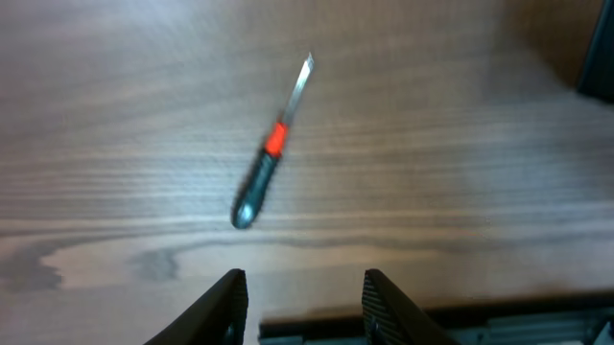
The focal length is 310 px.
Q: Estimate how much forward motion is left before the fingertips draw level with the screwdriver near (247, 204).
A: 13.8 cm
Q: For the screwdriver near (247, 204), what's the left/right correction for the gripper?
A: left 4.6 cm
